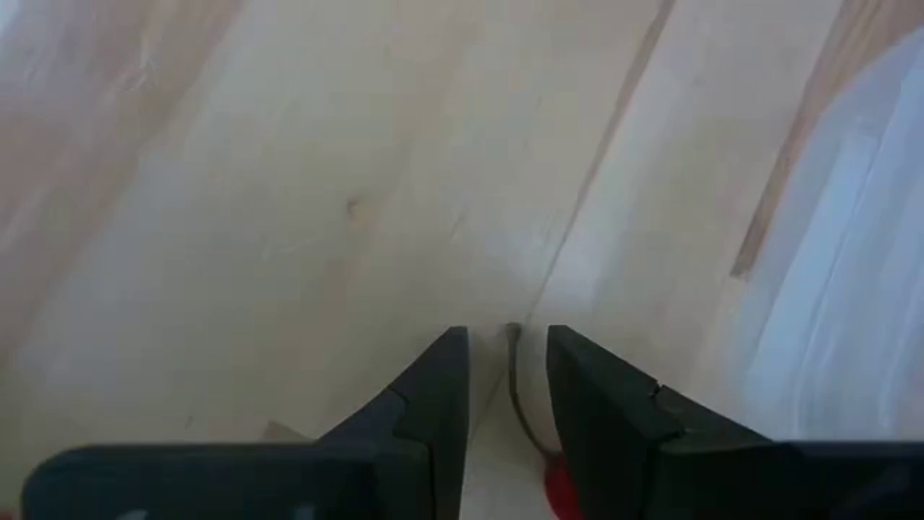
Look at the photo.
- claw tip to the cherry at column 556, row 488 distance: 3.7 centimetres.
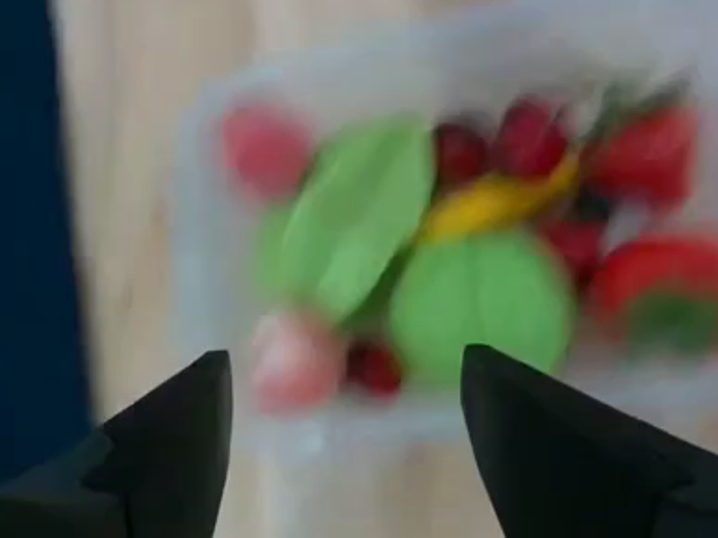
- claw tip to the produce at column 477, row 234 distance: 8.5 centimetres.
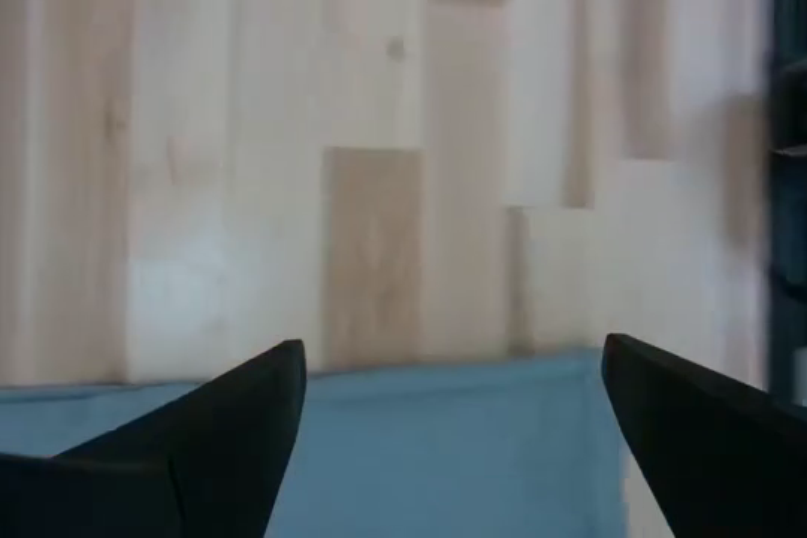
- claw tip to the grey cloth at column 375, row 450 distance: 12.6 centimetres.
